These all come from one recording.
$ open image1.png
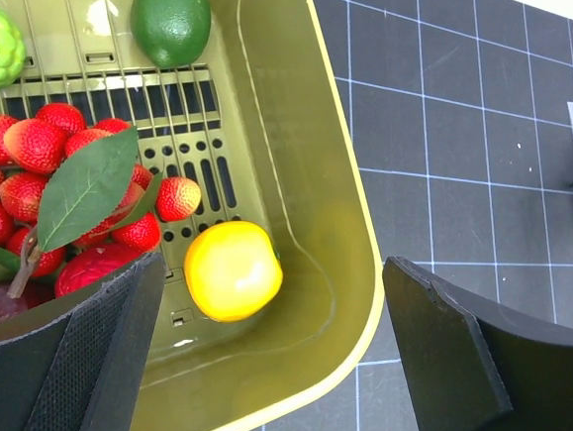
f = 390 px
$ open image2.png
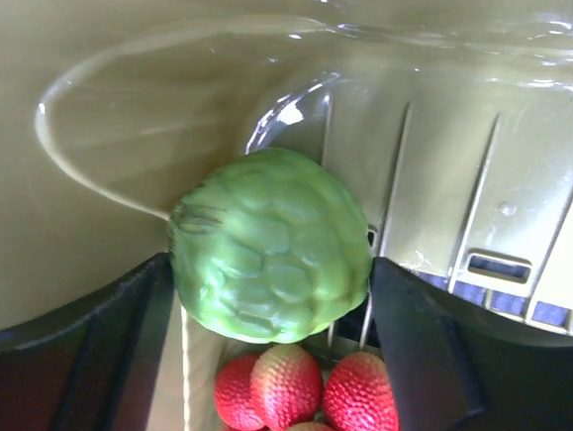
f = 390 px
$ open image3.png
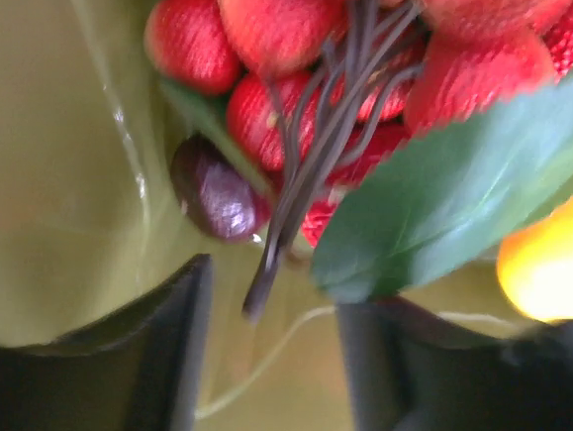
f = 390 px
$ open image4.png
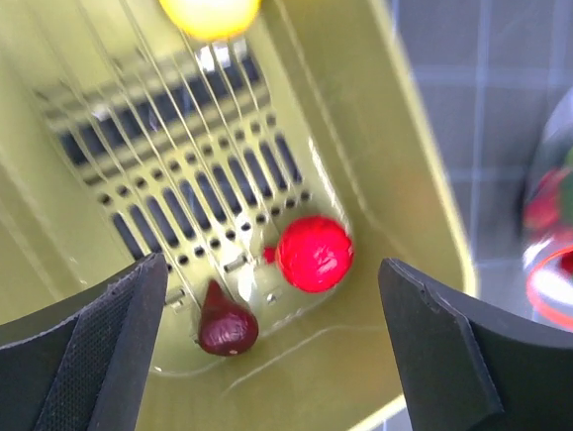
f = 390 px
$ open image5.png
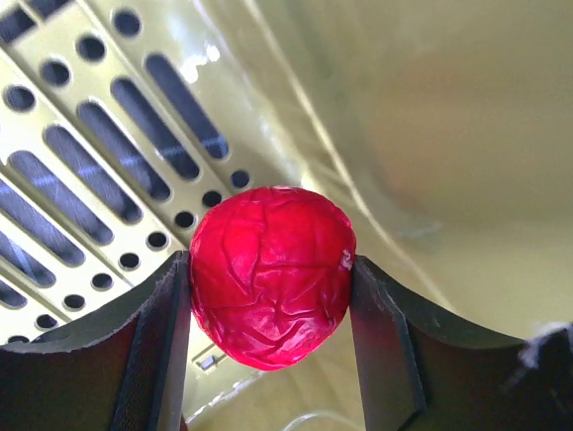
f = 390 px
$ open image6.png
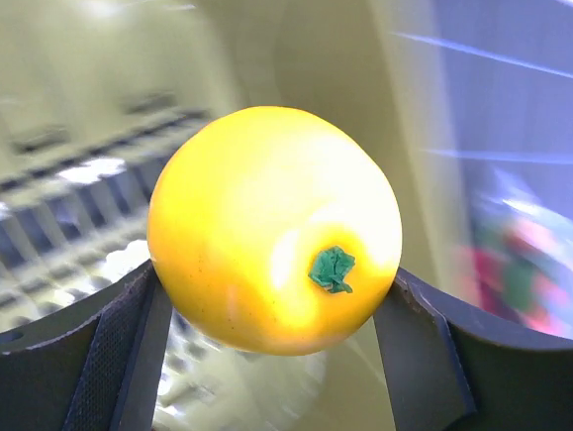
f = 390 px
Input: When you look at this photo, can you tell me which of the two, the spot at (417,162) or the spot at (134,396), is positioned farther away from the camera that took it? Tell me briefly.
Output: The spot at (417,162), I'd say.
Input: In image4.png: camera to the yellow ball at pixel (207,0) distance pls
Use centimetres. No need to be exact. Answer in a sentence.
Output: It's about 27 cm away.
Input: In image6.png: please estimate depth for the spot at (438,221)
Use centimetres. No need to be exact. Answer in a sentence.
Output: Its depth is about 18 cm.
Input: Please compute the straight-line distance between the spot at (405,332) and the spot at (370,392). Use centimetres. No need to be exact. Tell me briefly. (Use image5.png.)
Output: Around 4 cm, point to point.
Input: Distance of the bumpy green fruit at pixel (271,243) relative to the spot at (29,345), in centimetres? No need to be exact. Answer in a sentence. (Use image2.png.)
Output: It comes to 7 cm.
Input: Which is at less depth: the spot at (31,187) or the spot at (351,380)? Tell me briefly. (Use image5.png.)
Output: The spot at (31,187).
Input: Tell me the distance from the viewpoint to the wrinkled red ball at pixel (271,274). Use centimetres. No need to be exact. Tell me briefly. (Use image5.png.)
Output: Close to 12 cm.
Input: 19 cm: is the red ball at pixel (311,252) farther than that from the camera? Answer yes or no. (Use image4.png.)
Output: yes
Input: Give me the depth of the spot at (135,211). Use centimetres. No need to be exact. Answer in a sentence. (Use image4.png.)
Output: It's about 33 cm away.
